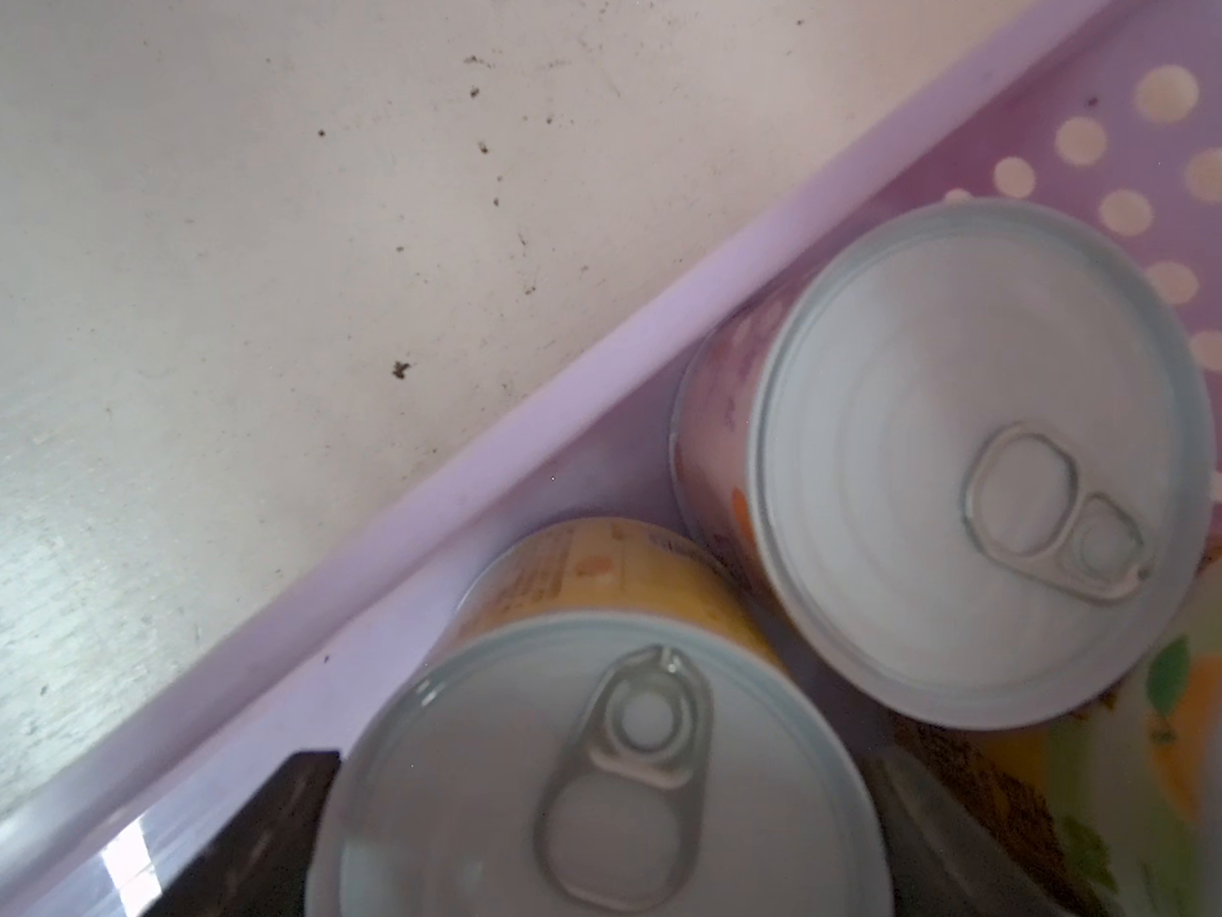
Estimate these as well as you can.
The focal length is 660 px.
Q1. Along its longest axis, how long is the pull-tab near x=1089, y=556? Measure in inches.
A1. My estimate is 1.1in.

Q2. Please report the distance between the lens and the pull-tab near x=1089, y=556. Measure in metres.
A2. Approximately 0.096m.

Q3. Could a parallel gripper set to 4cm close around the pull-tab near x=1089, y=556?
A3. Yes

